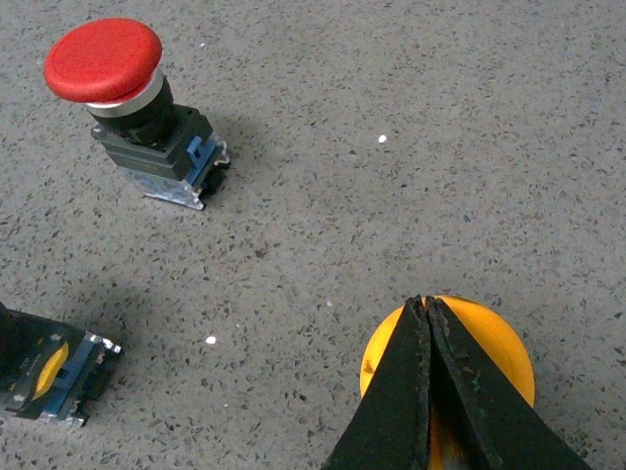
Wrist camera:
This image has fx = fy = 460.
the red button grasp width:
0.034 meters
